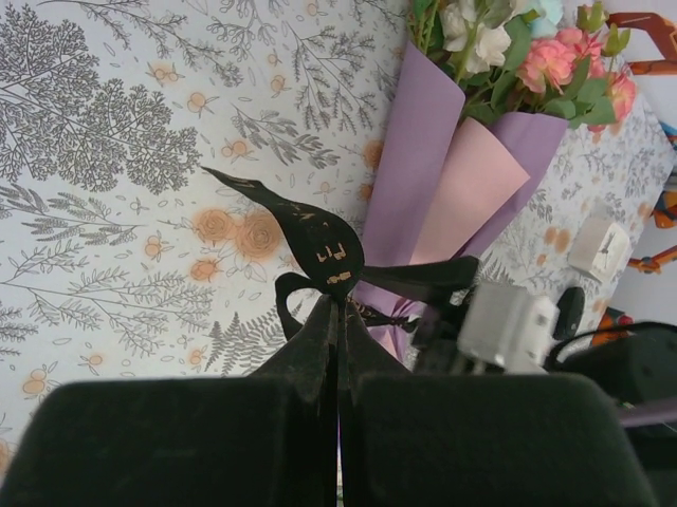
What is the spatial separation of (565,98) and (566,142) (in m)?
0.171

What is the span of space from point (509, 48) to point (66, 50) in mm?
382

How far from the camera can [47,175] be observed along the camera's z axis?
10.87 inches

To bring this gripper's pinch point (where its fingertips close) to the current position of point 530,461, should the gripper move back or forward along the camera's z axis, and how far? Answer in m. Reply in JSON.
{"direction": "back", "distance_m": 0.112}

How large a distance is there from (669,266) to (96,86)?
99.0cm

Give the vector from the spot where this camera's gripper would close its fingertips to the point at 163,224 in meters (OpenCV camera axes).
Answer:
(-0.136, -0.042, 0.175)

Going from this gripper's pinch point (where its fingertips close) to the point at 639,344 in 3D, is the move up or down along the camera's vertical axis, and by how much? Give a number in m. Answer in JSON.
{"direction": "down", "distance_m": 0.031}

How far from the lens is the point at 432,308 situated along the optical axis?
321 millimetres

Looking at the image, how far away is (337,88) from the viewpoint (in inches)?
14.65

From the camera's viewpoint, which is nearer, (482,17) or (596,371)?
(596,371)

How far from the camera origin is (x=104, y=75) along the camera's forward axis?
278 mm

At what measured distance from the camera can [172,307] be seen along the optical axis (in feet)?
1.134

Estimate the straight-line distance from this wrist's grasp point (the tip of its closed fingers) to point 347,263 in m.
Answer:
0.017

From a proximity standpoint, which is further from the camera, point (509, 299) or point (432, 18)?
point (432, 18)

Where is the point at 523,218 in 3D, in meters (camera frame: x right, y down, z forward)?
(0.262, -0.050, 0.574)

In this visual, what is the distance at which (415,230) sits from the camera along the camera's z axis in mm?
399

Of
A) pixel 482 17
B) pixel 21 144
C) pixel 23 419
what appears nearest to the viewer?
pixel 23 419

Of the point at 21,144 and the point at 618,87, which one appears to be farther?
the point at 618,87

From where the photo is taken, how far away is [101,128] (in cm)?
28.5

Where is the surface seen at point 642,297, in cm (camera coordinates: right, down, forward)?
(62.0, 8.7, 82.5)

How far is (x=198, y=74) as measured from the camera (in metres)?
0.309

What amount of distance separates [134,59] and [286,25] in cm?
12.1

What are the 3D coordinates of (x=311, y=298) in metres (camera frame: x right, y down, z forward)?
(-0.023, 0.044, 0.417)

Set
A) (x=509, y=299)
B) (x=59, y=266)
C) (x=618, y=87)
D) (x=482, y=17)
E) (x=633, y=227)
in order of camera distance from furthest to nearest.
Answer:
(x=633, y=227) > (x=618, y=87) > (x=482, y=17) > (x=59, y=266) > (x=509, y=299)

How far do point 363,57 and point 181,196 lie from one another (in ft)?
0.676

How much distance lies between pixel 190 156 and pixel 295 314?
0.179 m

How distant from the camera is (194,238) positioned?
13.38 inches
